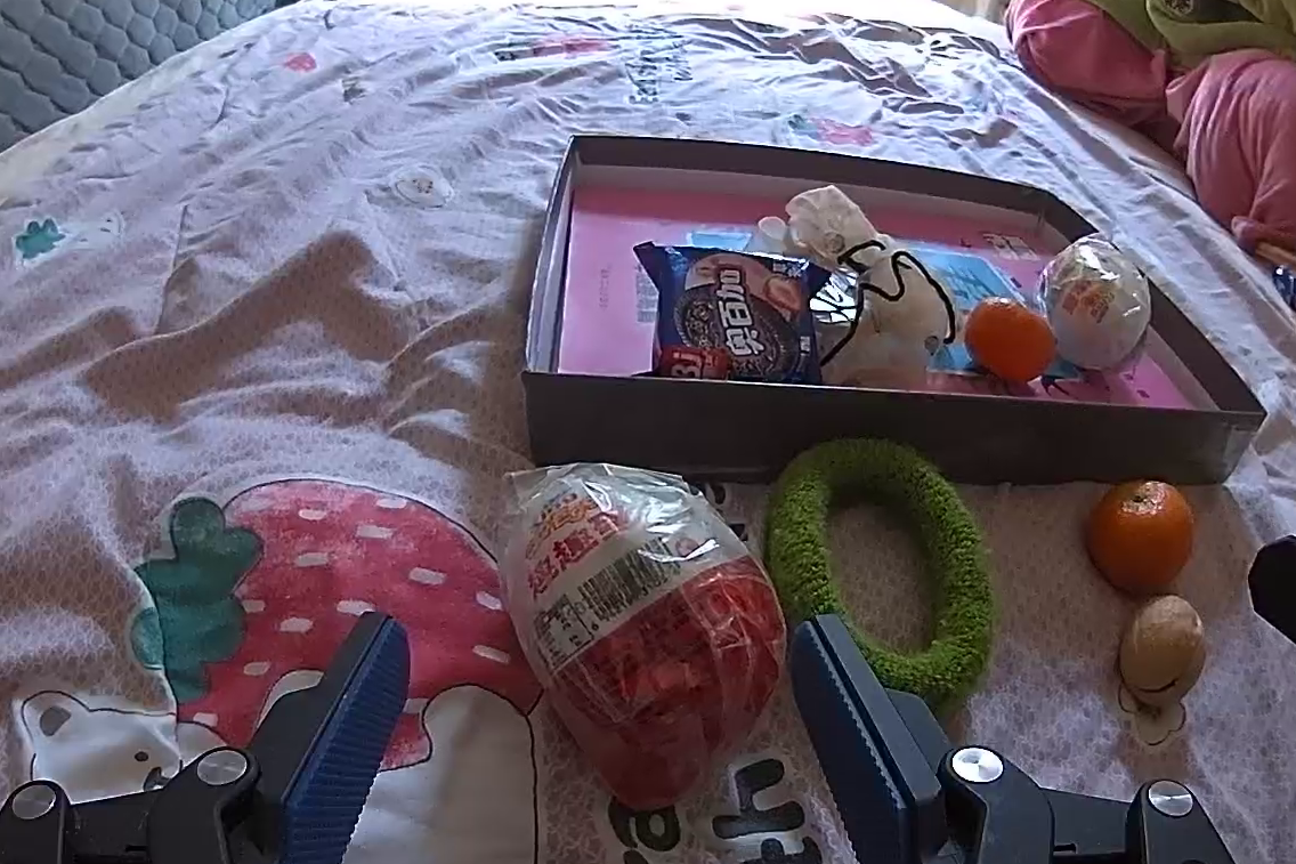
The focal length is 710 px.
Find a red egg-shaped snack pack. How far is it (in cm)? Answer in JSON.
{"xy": [642, 629], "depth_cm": 13.0}
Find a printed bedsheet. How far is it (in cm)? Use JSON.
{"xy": [277, 298], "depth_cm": 26.5}
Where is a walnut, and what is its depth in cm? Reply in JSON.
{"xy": [1164, 646], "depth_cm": 14.8}
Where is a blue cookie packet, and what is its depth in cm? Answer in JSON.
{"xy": [739, 326], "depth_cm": 21.3}
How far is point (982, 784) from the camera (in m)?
0.069
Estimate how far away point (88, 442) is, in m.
0.199
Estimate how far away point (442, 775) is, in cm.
13.7
